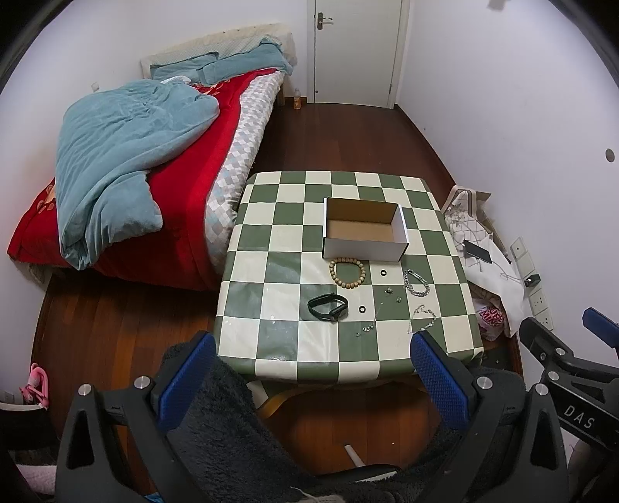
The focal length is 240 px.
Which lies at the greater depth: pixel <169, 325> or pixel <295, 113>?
pixel <295, 113>
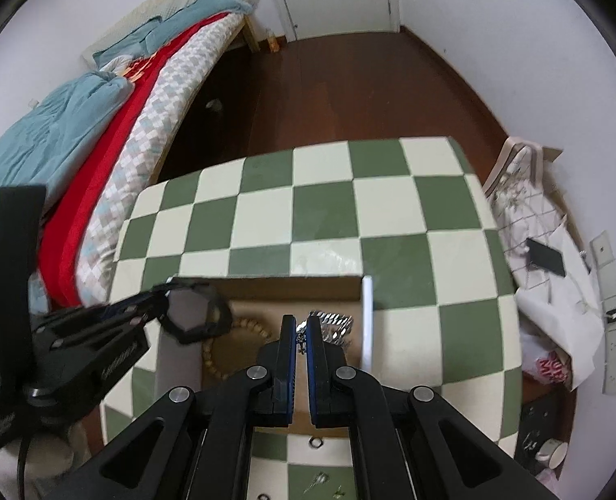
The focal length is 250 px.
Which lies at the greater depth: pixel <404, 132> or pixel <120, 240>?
pixel <404, 132>
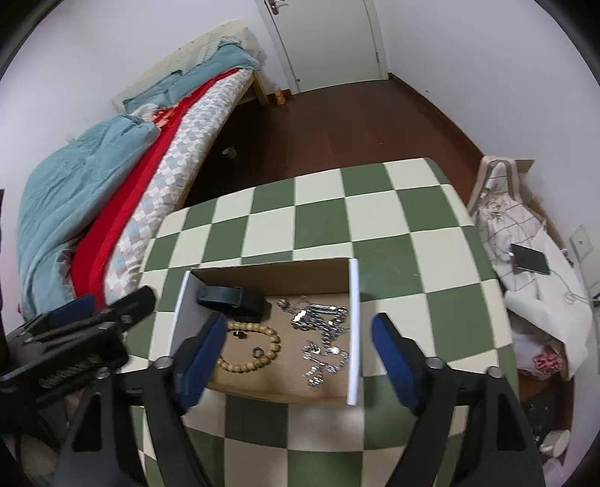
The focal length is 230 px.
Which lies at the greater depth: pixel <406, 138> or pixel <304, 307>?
pixel <406, 138>
